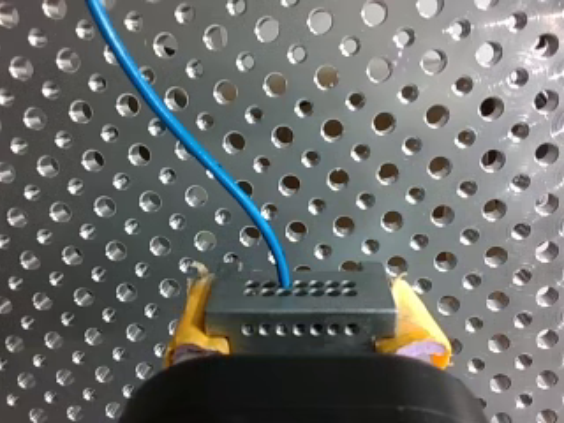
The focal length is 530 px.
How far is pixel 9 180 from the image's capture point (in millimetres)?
231

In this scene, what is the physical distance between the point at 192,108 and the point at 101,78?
0.127 ft

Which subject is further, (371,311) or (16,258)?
(16,258)

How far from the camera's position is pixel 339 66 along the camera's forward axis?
20.4 cm

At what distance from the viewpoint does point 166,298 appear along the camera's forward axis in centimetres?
23.8

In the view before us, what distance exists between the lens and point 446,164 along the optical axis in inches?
8.44

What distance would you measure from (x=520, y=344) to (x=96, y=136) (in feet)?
0.659

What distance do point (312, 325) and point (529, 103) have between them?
136mm

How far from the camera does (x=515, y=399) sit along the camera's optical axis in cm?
23.5

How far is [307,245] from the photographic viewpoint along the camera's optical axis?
8.85 inches

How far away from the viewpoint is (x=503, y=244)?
0.216 metres

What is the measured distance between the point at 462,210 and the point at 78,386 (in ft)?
0.641

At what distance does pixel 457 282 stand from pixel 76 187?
167 millimetres

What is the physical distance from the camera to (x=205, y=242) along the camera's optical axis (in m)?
0.231

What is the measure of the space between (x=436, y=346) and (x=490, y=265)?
0.116 meters

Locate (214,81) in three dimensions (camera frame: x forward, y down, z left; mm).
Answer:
(210, -51, 27)

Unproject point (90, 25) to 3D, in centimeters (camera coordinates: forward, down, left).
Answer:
(20.9, -7.2, 7.4)

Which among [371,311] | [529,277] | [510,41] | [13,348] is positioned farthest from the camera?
[13,348]

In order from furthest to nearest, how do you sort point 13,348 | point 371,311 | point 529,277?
point 13,348 → point 529,277 → point 371,311

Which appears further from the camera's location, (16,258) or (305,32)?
(16,258)

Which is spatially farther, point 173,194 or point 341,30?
point 173,194

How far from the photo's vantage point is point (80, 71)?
0.214m

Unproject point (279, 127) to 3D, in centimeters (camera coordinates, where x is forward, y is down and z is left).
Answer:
(21.6, -3.4, 0.1)
